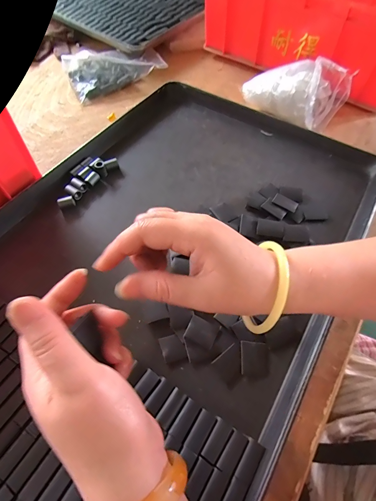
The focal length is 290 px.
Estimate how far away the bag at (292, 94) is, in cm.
46.4
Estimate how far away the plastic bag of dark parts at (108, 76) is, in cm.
56.0
